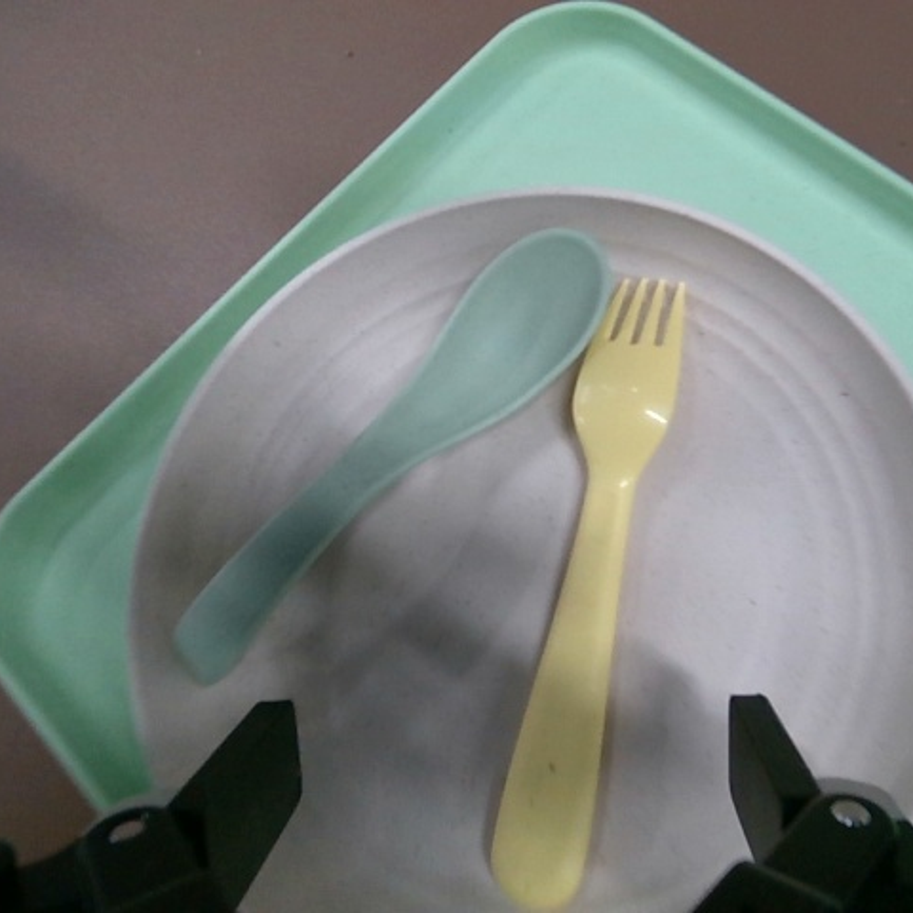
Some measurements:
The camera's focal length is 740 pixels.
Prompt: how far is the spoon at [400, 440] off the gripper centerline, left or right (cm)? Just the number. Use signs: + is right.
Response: -3.2

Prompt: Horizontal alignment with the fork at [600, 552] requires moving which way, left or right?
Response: right

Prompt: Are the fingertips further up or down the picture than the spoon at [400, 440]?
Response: down

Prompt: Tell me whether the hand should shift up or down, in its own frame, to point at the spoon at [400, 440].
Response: up

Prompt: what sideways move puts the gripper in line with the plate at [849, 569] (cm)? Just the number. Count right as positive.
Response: 8.1

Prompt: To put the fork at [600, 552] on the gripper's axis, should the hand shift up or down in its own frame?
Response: up

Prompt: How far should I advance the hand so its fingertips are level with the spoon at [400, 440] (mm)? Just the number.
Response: 37

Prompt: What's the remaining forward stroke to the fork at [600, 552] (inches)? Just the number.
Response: 0.9

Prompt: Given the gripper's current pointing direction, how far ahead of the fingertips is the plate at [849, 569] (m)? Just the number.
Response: 0.022

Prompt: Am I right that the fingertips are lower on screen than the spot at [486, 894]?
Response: no

